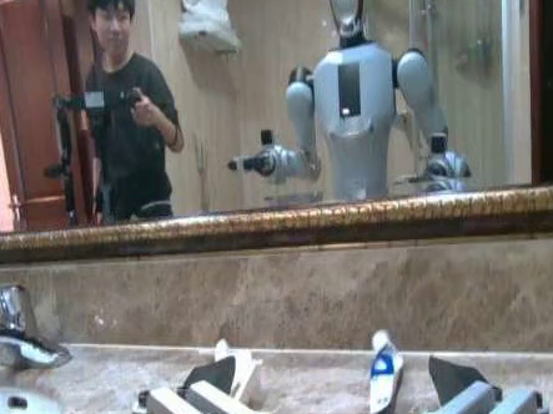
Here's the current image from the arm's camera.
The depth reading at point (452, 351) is 0.568 m.
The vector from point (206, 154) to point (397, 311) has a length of 2.562 m.
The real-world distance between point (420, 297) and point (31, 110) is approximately 2.686 m.
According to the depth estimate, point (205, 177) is 3.003 m from the camera.
